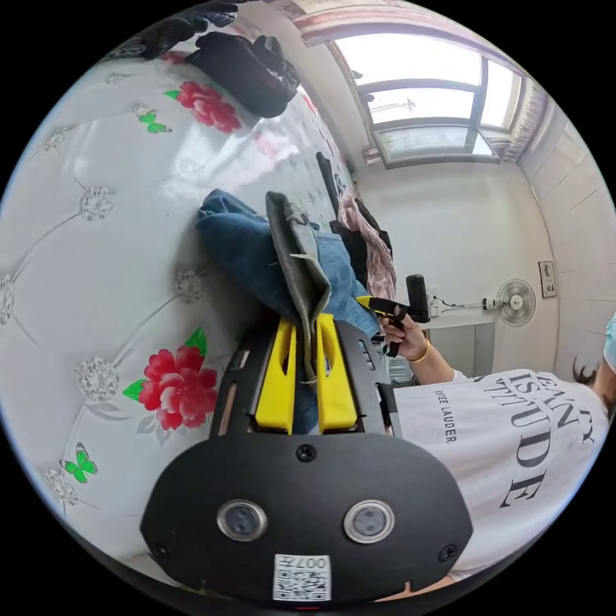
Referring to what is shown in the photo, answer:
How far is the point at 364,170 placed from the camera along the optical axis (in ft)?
6.75

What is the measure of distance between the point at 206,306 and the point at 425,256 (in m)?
2.45

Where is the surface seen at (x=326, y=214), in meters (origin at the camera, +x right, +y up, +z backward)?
(0.067, 0.391, -0.658)

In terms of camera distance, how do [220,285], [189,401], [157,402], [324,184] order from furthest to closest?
[324,184]
[220,285]
[189,401]
[157,402]

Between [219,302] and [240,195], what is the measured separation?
18.5 cm

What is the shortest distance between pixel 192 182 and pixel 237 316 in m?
0.19

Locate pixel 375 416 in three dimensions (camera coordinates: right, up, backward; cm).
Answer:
(2.6, -4.1, -6.2)

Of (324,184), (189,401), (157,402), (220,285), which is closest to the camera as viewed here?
(157,402)

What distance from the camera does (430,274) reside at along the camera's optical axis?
76.24 inches

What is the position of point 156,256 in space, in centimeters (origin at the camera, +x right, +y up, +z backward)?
(-15.2, 5.6, -13.5)

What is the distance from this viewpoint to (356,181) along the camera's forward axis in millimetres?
2165

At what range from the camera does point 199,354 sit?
0.17 m

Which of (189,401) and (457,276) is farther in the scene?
(457,276)

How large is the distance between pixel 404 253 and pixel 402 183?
1.01 meters

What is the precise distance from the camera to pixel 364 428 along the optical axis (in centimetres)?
5.8

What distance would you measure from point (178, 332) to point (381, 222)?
8.459ft

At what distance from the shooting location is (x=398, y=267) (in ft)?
6.93

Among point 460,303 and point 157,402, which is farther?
point 460,303

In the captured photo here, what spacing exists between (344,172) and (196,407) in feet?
6.68

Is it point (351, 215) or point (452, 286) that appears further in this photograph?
point (452, 286)

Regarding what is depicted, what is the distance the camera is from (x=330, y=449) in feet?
0.15

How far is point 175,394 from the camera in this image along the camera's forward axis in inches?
5.41

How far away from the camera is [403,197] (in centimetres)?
192.4
